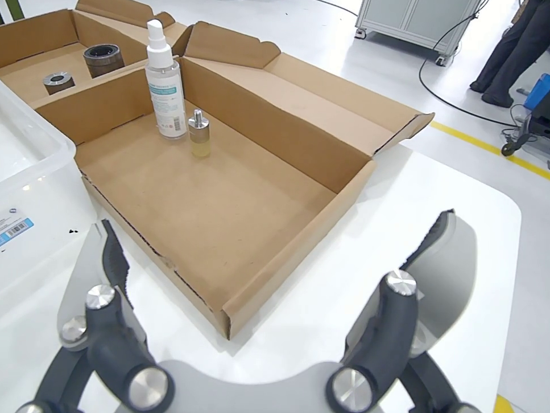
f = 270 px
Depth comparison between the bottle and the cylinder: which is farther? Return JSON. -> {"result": "cylinder"}
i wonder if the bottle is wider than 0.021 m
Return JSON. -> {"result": true}
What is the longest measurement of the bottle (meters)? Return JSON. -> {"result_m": 0.141}
